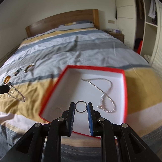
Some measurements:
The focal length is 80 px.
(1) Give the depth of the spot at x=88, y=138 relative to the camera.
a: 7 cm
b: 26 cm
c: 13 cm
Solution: c
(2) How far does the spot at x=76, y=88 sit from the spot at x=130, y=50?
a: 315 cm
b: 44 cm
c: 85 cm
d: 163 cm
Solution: b
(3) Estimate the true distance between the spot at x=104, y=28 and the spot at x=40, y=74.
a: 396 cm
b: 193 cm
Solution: b
